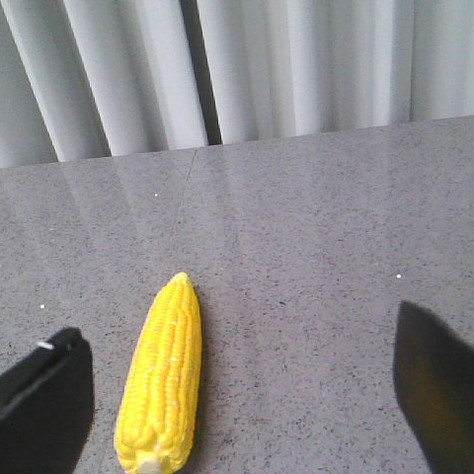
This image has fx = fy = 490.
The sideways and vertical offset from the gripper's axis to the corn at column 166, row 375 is 5 centimeters left and 13 centimeters down.
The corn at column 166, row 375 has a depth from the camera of 32 centimeters.
